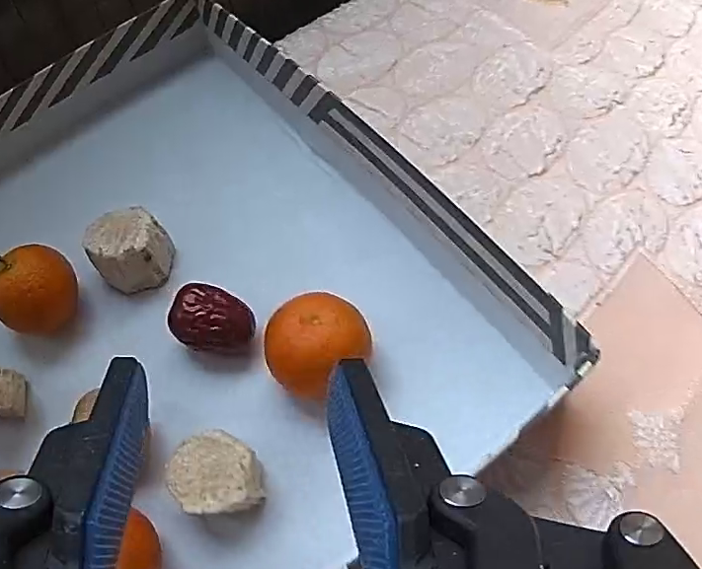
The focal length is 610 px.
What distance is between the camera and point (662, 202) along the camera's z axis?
0.738ft

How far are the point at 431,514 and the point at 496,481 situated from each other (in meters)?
0.105

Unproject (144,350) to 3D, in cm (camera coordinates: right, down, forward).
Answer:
(-7.0, 2.4, 20.1)

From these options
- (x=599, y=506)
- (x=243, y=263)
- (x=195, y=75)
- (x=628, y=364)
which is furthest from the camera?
(x=195, y=75)

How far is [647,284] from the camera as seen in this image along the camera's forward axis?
0.677ft

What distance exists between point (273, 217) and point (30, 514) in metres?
0.167

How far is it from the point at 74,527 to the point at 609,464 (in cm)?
16.2

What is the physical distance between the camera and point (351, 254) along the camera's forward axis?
0.711 ft

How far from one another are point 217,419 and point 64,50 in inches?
10.01

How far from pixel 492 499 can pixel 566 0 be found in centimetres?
28.6

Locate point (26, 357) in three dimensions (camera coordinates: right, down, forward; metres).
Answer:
(-0.118, 0.029, 0.200)

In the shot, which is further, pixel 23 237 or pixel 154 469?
pixel 23 237

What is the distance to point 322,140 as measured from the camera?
230 millimetres

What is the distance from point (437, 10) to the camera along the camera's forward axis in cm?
27.9

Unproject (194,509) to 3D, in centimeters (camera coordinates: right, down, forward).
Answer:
(-4.2, 6.5, 16.1)

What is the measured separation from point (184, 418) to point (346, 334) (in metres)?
0.061

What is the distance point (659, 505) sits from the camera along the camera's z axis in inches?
6.68

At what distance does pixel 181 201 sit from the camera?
0.230 metres

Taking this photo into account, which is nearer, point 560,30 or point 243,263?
point 243,263

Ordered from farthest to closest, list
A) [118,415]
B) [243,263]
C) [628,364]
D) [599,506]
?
1. [243,263]
2. [628,364]
3. [599,506]
4. [118,415]

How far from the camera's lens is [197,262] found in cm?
21.7

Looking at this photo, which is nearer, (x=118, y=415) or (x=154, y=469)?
(x=118, y=415)

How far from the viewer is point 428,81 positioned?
0.844 ft
